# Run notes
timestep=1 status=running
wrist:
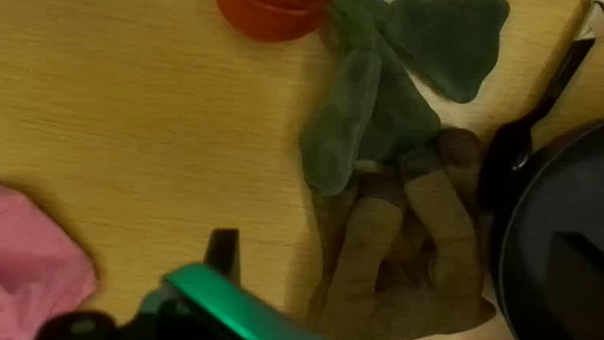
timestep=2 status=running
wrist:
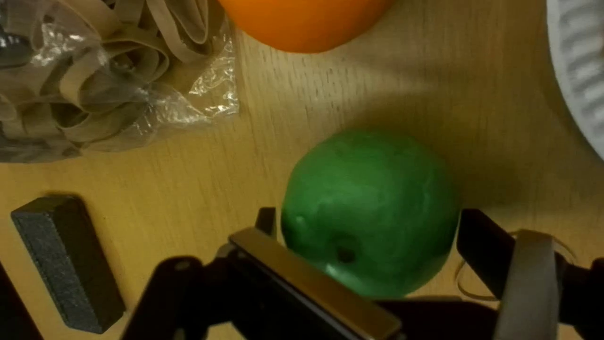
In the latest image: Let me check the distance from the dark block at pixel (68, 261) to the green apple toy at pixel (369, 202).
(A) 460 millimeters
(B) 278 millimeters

B

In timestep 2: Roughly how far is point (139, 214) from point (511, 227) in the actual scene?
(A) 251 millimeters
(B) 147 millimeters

A

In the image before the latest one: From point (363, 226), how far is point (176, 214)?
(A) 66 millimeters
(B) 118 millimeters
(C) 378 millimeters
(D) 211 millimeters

B

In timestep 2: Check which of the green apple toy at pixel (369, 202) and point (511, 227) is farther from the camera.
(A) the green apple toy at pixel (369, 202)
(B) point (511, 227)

B

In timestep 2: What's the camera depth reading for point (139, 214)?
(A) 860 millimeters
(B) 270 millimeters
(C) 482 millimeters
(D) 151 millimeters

B

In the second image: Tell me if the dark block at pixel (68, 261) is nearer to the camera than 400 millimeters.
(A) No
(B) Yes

B

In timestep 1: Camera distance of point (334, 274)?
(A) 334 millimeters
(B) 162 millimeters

A

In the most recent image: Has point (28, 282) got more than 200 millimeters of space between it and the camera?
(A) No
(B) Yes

B

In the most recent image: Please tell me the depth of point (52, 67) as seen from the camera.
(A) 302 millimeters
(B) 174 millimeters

B

